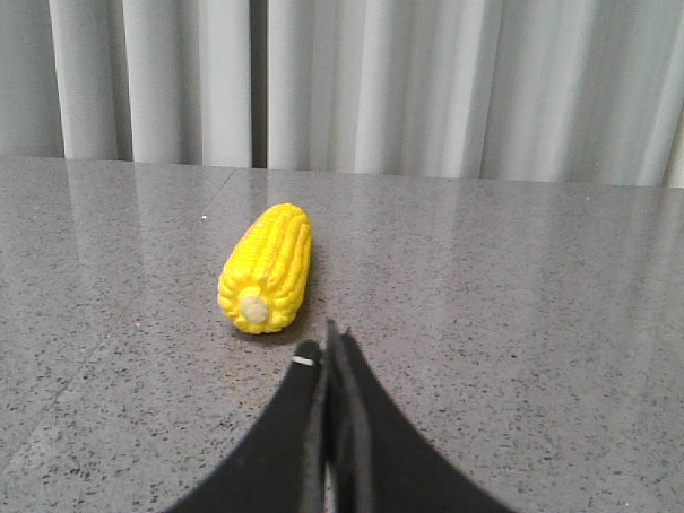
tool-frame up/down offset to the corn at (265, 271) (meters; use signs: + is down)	0.060
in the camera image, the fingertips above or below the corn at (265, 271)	below
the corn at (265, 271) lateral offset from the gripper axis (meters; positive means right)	-0.034
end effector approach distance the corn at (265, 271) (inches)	7.2
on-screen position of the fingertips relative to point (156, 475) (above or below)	above
